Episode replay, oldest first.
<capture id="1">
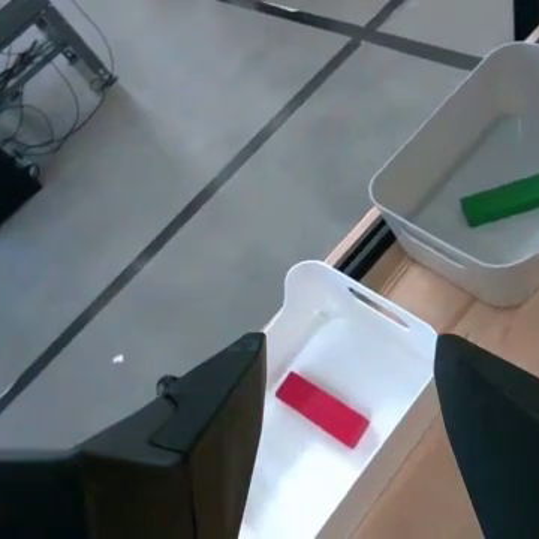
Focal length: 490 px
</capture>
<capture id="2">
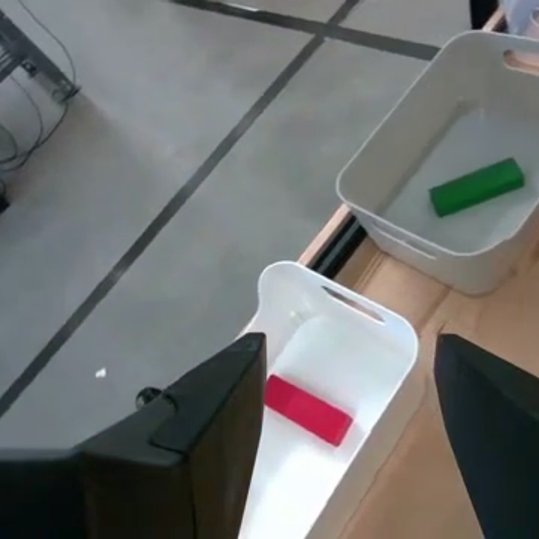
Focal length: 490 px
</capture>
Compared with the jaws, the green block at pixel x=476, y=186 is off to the right.
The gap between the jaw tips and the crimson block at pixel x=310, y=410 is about eleven inches.
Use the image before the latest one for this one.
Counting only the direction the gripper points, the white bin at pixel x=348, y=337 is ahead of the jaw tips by eleven inches.
